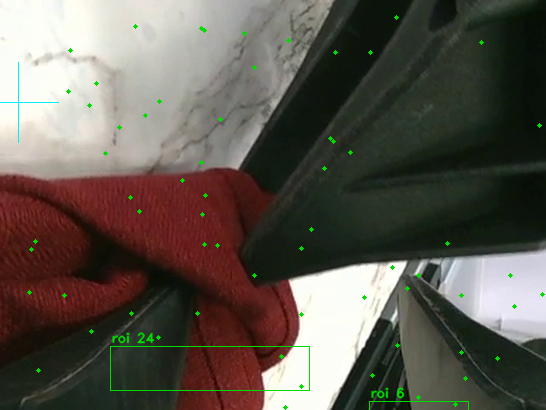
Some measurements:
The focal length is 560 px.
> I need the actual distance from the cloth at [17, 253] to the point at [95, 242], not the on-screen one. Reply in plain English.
1.8 cm or so.
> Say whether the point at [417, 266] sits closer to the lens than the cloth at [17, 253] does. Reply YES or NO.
NO
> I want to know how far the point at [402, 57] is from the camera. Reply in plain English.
Roughly 11.4 cm from the viewpoint.
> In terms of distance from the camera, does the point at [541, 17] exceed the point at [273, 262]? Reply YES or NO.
NO
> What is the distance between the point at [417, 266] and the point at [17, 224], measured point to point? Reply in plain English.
Roughly 35.9 cm in a straight line.
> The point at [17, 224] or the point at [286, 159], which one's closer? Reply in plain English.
Closer: the point at [17, 224]
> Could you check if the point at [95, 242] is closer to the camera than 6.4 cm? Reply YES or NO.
NO
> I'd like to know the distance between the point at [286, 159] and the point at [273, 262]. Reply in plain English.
About 3.8 cm apart.
